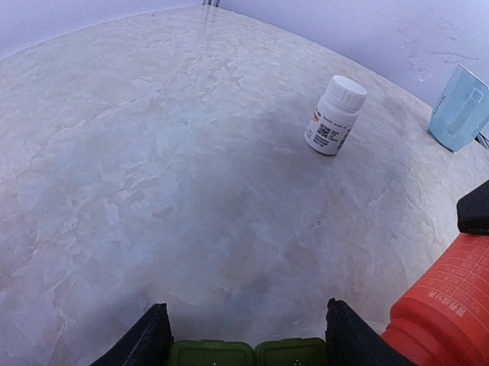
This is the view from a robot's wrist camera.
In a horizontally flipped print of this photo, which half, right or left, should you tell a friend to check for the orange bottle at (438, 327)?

left

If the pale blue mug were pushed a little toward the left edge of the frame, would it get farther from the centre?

no

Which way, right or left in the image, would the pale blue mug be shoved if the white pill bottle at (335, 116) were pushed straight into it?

right

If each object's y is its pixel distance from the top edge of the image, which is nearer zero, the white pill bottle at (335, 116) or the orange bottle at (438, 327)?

the white pill bottle

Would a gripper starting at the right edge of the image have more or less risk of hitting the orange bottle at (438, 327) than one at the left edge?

more

